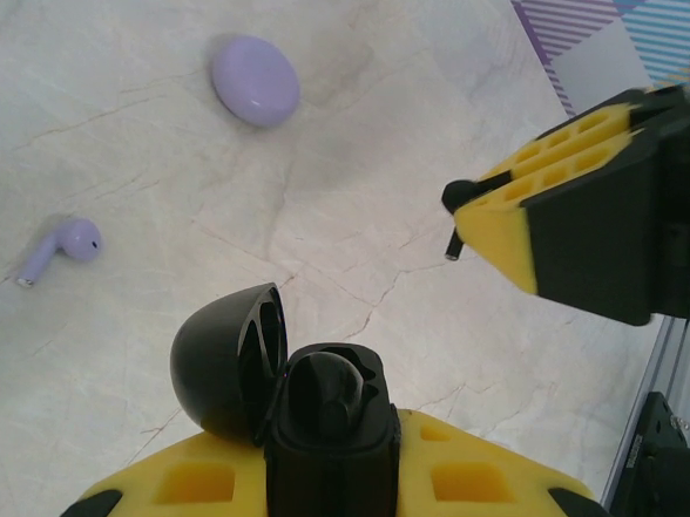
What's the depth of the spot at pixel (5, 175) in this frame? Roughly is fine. roughly 17 centimetres
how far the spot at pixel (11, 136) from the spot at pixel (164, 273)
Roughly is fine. roughly 8 centimetres
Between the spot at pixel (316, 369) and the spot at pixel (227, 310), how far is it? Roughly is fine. roughly 2 centimetres
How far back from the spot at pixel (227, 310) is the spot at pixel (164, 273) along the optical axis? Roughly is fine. roughly 12 centimetres
